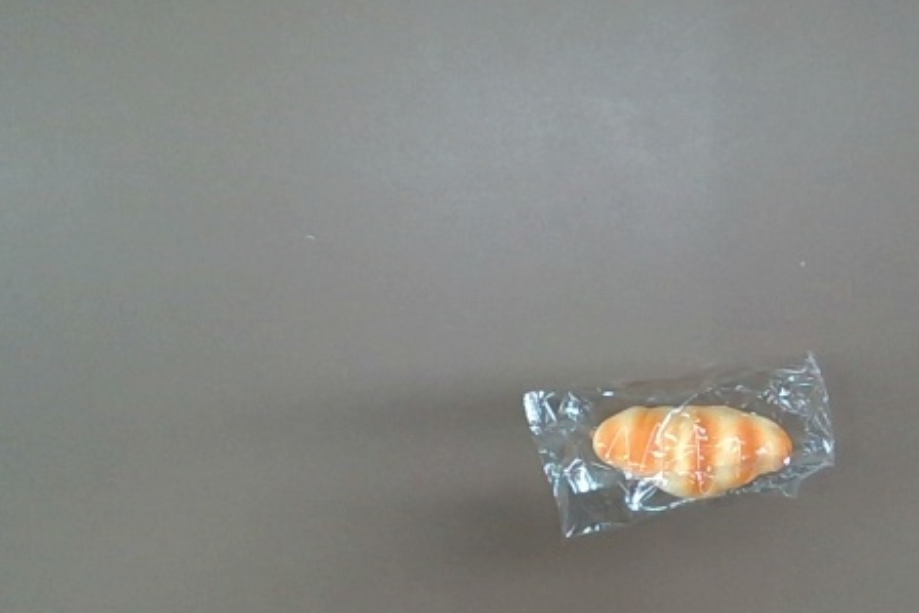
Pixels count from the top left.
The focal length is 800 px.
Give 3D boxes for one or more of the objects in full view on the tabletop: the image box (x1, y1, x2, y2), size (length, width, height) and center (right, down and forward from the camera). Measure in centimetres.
- plastic wrapped bread roll: [523, 355, 835, 537], [20.6, 10.2, 3.7], [15.3, 9.7, 52.3] cm

